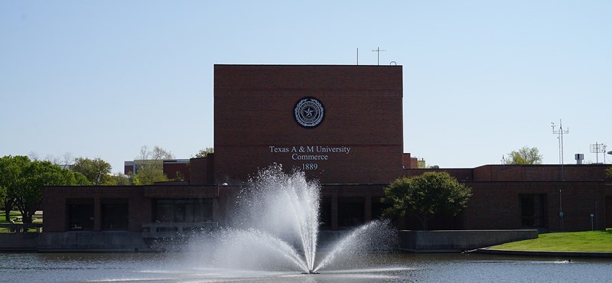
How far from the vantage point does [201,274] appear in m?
42.1

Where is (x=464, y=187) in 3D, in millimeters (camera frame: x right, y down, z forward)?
(12097, 3527, 64125)

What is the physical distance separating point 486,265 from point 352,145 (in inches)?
1122

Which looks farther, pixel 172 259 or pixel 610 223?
pixel 610 223

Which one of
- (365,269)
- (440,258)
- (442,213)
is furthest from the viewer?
(442,213)

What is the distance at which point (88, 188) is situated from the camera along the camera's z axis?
218 feet

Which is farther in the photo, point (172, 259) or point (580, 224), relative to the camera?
point (580, 224)

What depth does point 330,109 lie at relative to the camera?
73.2 m

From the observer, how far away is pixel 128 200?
6744 cm

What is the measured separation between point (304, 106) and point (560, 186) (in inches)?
880

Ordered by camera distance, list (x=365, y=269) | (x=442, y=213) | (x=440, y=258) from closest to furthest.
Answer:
(x=365, y=269)
(x=440, y=258)
(x=442, y=213)

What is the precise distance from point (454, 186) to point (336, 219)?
10.4 m

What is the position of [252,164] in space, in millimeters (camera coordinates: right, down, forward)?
(-4671, 2021, 72875)

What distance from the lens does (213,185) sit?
6562 centimetres

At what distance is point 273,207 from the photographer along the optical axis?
6412 centimetres

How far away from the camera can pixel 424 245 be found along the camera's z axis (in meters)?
58.9

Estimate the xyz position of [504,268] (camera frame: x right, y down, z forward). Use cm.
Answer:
(1053, 671, 4462)

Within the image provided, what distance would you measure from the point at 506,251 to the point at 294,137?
81.8 feet

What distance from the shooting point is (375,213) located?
229ft

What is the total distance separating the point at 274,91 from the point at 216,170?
27.9 ft

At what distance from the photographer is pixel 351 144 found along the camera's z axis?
241 feet

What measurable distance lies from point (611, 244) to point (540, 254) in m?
4.29

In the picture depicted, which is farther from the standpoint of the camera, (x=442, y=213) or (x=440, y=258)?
(x=442, y=213)
